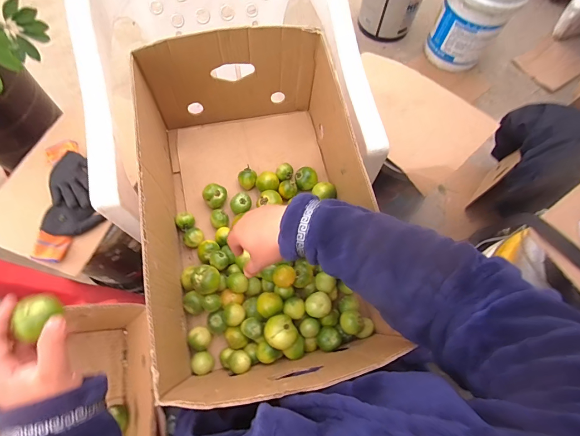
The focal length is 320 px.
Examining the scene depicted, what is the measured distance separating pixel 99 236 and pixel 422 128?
0.957 meters

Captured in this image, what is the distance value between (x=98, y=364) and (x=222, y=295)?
1.097 ft

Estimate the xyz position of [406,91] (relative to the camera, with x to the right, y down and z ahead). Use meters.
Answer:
(0.367, -0.401, 1.010)

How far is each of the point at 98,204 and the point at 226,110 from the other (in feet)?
1.046

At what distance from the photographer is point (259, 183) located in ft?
2.081

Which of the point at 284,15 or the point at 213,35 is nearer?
the point at 213,35

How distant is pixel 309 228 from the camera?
36.3 centimetres

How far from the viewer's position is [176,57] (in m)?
0.547

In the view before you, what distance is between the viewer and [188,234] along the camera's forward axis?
1.922ft

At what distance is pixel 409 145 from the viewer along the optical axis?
1.062 metres

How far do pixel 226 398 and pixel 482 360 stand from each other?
0.884ft

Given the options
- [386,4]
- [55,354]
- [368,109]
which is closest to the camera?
[55,354]

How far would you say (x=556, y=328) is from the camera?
27.1cm

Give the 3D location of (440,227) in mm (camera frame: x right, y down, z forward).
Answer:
(498, 30, 1055)

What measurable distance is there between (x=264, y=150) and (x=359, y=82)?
0.811 feet

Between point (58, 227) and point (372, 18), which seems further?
point (372, 18)

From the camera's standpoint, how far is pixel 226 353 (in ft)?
1.730

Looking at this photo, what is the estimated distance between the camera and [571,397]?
22.6 cm

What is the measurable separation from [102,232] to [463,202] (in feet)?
3.339

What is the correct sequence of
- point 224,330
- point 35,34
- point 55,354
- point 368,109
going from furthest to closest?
point 35,34 > point 368,109 > point 224,330 > point 55,354

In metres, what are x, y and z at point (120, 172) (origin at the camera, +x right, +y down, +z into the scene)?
(-0.319, -0.087, 0.601)

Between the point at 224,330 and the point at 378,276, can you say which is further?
the point at 224,330

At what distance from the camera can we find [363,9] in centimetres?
164.9
